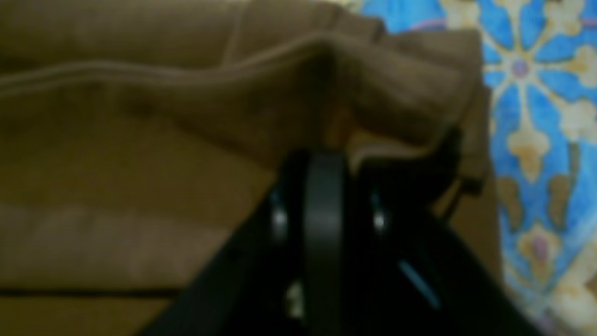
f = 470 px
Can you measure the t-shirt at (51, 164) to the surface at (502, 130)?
0.131m
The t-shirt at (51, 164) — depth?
0.132m
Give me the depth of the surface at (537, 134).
0.146m
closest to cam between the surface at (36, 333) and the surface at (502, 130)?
the surface at (36, 333)
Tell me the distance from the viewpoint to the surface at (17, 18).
0.132m
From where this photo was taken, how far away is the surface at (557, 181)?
0.142m
